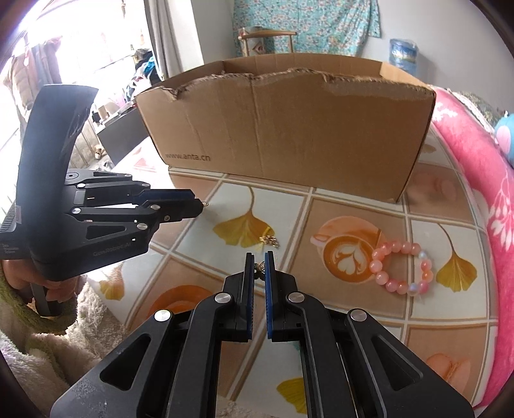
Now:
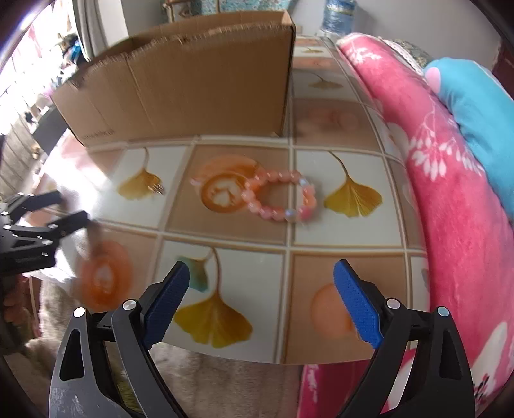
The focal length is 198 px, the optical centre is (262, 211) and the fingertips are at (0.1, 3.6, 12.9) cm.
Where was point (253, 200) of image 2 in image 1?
[381, 272]
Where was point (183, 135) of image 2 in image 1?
[296, 183]
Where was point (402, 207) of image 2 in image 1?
[489, 280]
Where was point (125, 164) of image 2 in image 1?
[222, 200]
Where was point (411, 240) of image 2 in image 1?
[492, 310]
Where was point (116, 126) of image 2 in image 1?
[214, 153]
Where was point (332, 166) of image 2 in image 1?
[441, 239]
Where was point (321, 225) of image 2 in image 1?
[433, 299]
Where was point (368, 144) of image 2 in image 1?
[466, 216]
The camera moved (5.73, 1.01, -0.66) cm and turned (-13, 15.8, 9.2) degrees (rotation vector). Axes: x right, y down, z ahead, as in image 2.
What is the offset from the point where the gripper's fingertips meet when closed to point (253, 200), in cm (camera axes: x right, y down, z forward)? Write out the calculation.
Same point in image 1: (381, 272)
Lens distortion: too large to triangulate
Depth ≈ 14.3 cm
Right of the camera = (x - centre x) * depth / focal length = (253 - 262) * 14.3 / 198 = -0.7 cm
Down from the camera = (y - centre y) * depth / focal length = (200 - 211) * 14.3 / 198 = -0.8 cm
From the fingertips = (right, down, depth) - fingertips = (-0.7, -0.8, 14.3) - (0.1, 3.6, 12.9) = (-0.8, -4.4, 1.4) cm
If I closed now, would that point be between the fingertips? no
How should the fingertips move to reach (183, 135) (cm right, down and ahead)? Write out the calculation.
Same point in image 1: (296, 183)
Lens distortion: too large to triangulate
Depth ≈ 18.6 cm
Right of the camera ≈ -8.4 cm
Down from the camera ≈ -8.1 cm
From the fingertips = (right, down, depth) - fingertips = (-8.4, -8.1, 18.6) - (0.1, 3.6, 12.9) = (-8.5, -11.7, 5.7) cm
If I closed now, would that point be between the fingertips? no
